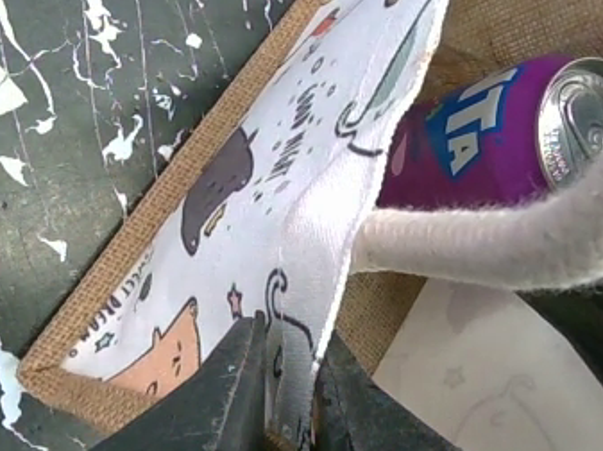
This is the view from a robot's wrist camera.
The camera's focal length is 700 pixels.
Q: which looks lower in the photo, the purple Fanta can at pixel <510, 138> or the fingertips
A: the fingertips
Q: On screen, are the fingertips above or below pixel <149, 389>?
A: above
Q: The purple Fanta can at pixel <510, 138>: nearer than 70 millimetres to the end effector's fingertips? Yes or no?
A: no
